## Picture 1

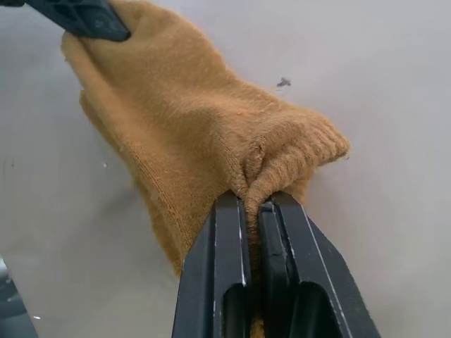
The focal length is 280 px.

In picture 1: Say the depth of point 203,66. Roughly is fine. 5 inches
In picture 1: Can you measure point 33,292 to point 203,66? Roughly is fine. 5 inches
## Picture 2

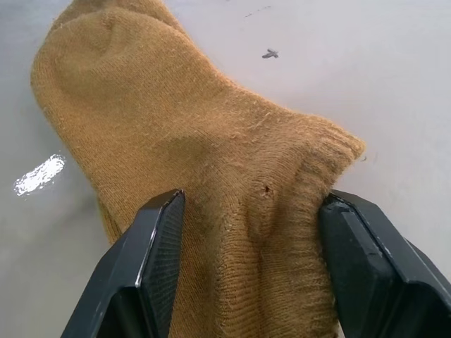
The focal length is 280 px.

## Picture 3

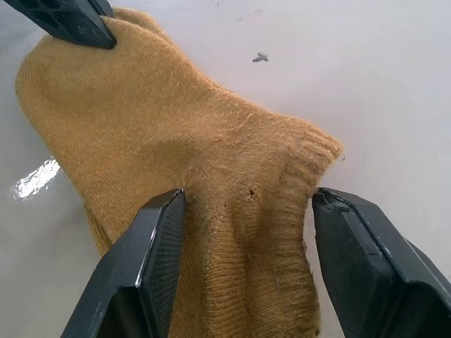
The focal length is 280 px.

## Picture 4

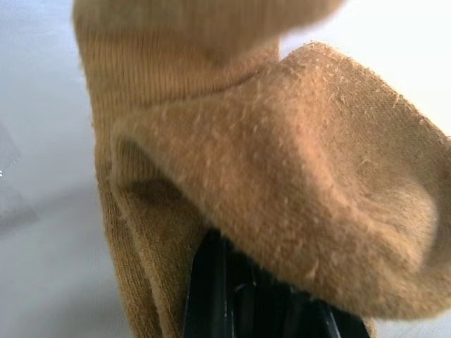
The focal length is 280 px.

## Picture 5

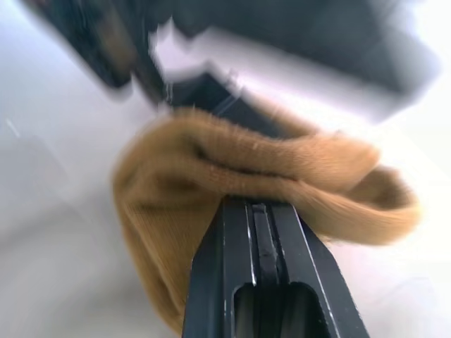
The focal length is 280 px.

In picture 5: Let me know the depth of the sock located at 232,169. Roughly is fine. 3 inches
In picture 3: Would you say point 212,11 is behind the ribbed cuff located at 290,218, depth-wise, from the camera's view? yes
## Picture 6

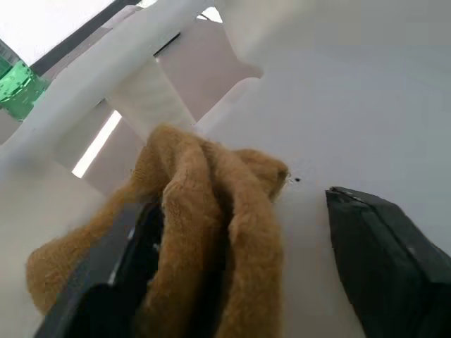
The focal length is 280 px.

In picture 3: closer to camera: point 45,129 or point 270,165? point 270,165
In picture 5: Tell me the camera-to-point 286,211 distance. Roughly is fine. 3 inches
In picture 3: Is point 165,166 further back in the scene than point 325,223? yes
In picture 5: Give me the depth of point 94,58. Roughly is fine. 4 inches
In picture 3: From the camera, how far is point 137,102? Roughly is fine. 5 inches
